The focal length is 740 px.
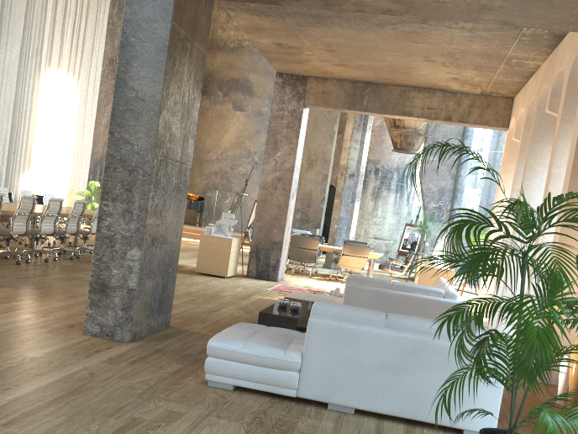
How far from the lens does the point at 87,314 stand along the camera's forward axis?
6359 millimetres

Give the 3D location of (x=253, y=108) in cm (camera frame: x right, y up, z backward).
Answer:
(-135, 399, -2784)

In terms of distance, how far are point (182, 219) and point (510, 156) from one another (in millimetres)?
7869

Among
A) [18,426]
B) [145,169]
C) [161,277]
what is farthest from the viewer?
[161,277]

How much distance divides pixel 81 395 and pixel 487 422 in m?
2.67

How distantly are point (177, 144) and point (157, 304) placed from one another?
1.52 metres

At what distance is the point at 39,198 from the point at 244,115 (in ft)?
32.6

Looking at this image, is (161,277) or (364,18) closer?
(161,277)

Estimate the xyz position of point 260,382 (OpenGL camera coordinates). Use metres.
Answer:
(-0.20, -1.17, -5.15)

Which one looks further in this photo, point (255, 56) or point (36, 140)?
point (255, 56)

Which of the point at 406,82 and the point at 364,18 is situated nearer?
the point at 364,18

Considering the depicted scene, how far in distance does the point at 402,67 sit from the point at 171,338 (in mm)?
6973

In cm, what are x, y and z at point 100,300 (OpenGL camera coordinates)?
(-165, -73, -635)

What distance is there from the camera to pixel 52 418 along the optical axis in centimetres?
395

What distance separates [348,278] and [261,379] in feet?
11.4

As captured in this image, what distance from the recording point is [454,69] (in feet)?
38.4

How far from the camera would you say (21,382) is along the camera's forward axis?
15.0 ft

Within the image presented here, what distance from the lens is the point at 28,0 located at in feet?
64.7

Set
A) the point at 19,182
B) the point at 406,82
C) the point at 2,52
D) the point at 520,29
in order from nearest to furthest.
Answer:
the point at 520,29 → the point at 406,82 → the point at 2,52 → the point at 19,182

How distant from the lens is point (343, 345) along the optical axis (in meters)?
5.07

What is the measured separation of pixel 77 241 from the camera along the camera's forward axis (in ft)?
48.5

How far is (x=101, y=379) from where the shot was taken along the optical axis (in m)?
4.93

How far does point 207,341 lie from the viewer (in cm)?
688
